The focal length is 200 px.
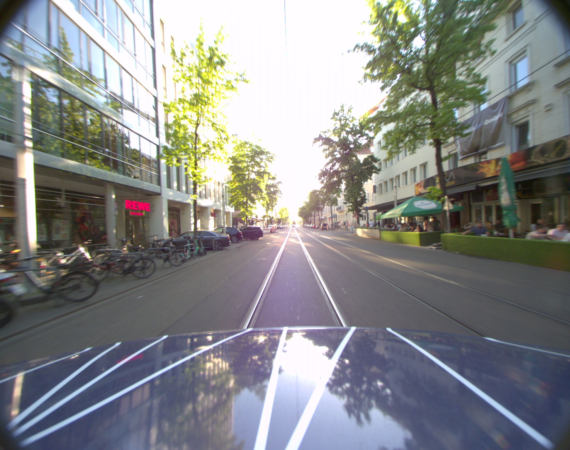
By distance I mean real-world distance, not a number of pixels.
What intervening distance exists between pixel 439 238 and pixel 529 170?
486cm

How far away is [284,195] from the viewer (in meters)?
44.0

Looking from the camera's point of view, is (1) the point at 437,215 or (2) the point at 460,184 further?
(1) the point at 437,215

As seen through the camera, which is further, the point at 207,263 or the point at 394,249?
the point at 394,249

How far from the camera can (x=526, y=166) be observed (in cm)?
926

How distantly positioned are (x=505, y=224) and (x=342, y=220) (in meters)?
45.1

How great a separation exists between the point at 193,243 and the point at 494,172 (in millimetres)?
17308

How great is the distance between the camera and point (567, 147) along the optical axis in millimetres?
7863

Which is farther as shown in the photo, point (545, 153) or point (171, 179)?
point (171, 179)

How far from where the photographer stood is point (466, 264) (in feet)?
24.8

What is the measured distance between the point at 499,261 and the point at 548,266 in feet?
4.86

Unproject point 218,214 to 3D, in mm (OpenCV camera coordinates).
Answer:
(-8976, -1692, 26554)

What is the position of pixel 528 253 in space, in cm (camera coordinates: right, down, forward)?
(801, 86, 661)

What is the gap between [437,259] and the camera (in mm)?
8473

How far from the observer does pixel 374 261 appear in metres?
8.45

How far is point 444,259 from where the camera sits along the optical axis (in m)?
8.50

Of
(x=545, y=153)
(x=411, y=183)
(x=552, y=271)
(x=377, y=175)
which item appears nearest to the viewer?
(x=552, y=271)

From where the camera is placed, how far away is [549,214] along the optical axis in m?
10.1

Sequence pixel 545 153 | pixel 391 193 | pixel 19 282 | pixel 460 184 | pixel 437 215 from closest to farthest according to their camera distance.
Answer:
pixel 19 282, pixel 545 153, pixel 460 184, pixel 437 215, pixel 391 193

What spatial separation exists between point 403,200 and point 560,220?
32.9ft

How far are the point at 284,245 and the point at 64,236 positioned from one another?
13797 millimetres

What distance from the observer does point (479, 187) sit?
37.8 feet

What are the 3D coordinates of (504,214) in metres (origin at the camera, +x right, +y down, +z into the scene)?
(9.53, -0.56, 8.72)
